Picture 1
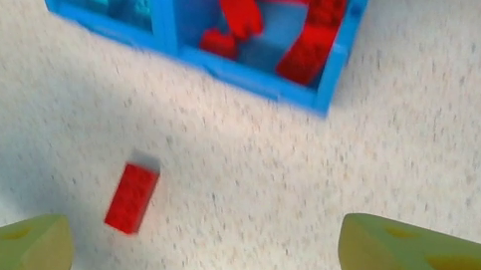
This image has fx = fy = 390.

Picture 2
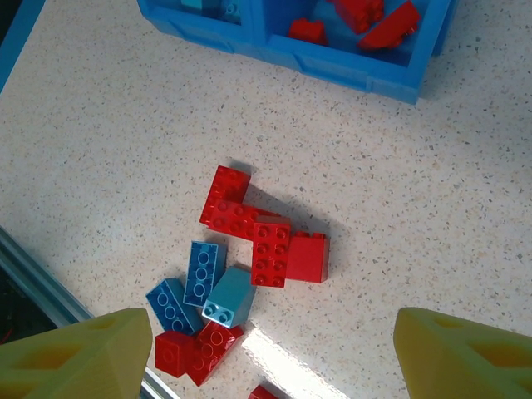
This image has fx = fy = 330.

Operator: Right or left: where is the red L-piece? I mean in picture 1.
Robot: left
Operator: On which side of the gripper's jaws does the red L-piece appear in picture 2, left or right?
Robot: right
